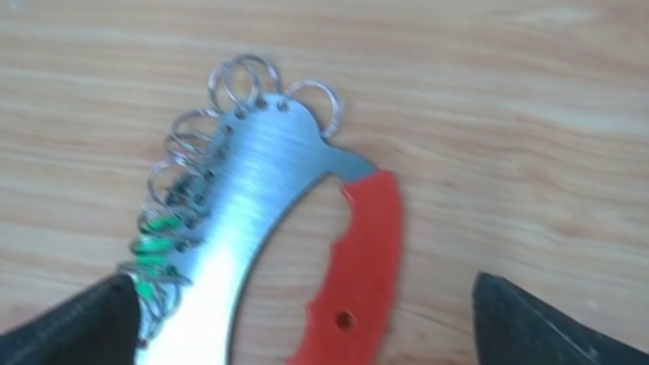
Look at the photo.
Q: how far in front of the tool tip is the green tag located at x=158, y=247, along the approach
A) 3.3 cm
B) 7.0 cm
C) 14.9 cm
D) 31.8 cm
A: B
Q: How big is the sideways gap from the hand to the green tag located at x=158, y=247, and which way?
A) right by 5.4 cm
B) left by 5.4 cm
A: B
